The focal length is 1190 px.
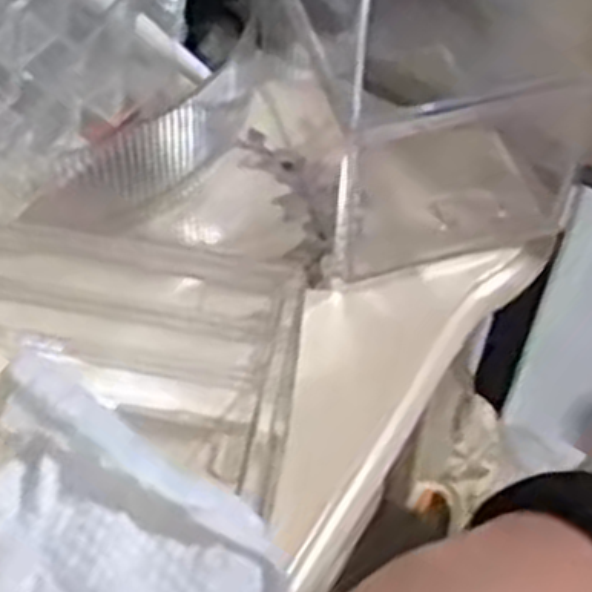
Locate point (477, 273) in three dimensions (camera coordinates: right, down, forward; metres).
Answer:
(0.078, -0.009, 0.504)

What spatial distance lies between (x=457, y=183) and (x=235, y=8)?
0.137 m

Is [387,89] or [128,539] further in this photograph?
[387,89]

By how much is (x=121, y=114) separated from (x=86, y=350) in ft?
0.348

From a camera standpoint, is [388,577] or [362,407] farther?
[362,407]

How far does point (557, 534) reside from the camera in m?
0.298

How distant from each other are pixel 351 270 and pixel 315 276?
1.7 cm

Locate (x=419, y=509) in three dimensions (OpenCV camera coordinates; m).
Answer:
(0.072, 0.123, 0.694)

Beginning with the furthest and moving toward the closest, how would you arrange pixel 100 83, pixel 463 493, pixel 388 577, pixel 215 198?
pixel 463 493, pixel 215 198, pixel 100 83, pixel 388 577

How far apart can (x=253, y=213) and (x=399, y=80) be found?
104 millimetres

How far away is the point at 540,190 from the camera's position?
1.785ft

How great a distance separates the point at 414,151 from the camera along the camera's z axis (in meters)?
0.541

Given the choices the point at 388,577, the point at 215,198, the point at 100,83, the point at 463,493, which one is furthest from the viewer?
the point at 463,493

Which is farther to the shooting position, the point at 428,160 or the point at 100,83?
the point at 428,160

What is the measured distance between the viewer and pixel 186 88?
0.499 m

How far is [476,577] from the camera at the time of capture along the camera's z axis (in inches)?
11.47

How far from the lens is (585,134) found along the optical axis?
1.704 ft

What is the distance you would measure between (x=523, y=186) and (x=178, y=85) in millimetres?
165

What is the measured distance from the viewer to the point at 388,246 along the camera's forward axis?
0.515 metres

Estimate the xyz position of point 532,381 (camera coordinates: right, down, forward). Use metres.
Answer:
(0.259, 0.093, 1.290)

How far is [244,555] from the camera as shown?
12.66 inches

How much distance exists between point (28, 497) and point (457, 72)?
33.3 cm

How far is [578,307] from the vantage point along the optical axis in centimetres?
120.8
